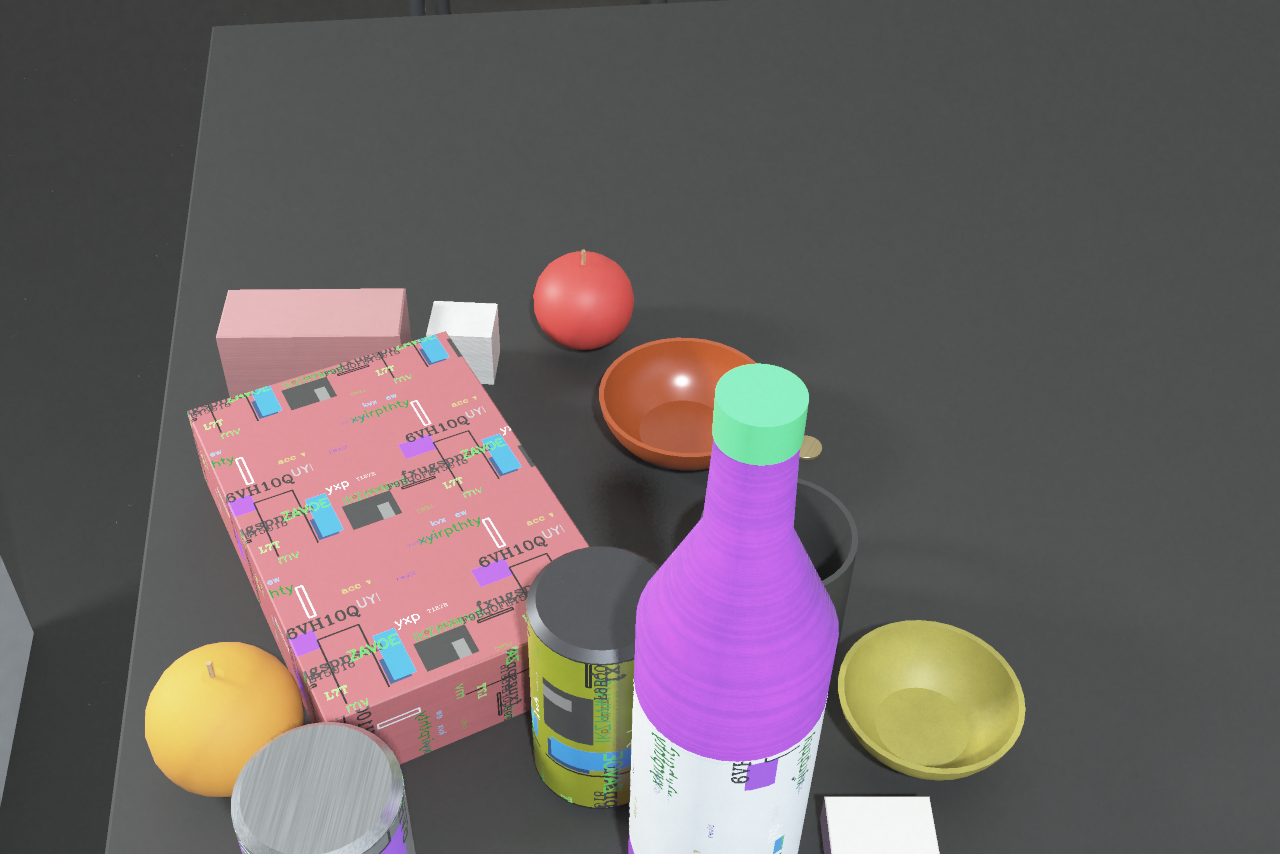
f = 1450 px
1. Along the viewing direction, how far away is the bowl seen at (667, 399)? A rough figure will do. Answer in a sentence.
Its depth is about 90 centimeters.
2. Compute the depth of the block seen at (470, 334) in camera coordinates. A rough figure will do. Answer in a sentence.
It's roughly 88 centimeters from the lens.
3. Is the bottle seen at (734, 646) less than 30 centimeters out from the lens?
No
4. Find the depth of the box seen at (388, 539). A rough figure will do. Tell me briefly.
Somewhere near 74 centimeters.
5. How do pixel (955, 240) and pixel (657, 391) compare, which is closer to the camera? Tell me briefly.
Pixel (657, 391), by the look of it.
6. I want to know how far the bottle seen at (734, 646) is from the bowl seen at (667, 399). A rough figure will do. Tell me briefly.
40 centimeters
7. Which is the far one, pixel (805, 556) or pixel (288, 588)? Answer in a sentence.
Pixel (288, 588) lies farther out.
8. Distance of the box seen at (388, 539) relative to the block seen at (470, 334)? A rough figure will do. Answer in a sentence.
I'd say 19 centimeters.
